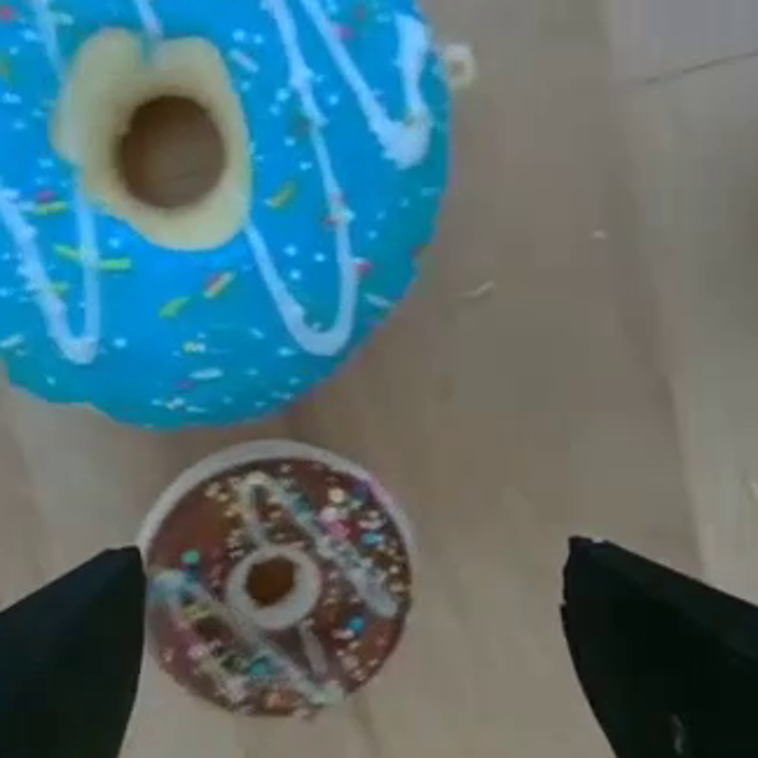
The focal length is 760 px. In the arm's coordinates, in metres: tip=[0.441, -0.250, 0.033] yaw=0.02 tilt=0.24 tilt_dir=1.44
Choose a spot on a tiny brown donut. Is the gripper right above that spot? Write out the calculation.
Tiny brown donut: at (277, 581)
Where the gripper would land: (333, 525)
Gap right in the image ~ -0.009 m
Gap up in the image ~ -0.011 m
Image right, in the arm's axes = (cos(yaw), sin(yaw)) = (cos(0.02), sin(0.02)) = (1.000, 0.020)
Image up, in the arm's axes = (-sin(yaw), cos(yaw)) = (-0.020, 1.000)
Move = gap right * image right + gap up * image up = -0.009 * (1.000, 0.020) + (-0.011) * (-0.020, 1.000) = (-0.009, -0.011) m
Goal = tip + move = (0.441, -0.250) + (-0.009, -0.011) = (0.432, -0.261) m
Distance to move = sqrt((-0.009)**2 + (-0.011)**2) = 0.014 m
Lined up (within 0.02 m)? 0.014 < 0.02, so yes
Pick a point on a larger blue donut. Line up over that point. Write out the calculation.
Larger blue donut: at (167, 197)
Where the gripper would land: (333, 525)
Gap right in the image ~ -0.026 m
Gap up in the image ~ 0.054 m
Image right, in the arm's axes = (cos(yaw), sin(yaw)) = (cos(0.02), sin(0.02)) = (1.000, 0.020)
Image up, in the arm's axes = (-sin(yaw), cos(yaw)) = (-0.020, 1.000)
Move = gap right * image right + gap up * image up = -0.026 * (1.000, 0.020) + 0.054 * (-0.020, 1.000) = (-0.027, 0.053) m
Goal = tip + move = (0.441, -0.250) + (-0.027, 0.053) = (0.414, -0.197) m
Distance to move = sqrt((-0.027)**2 + 0.053**2) = 0.059 m
Lined up already (within 0.02 m)? 0.059 >= 0.02, so no
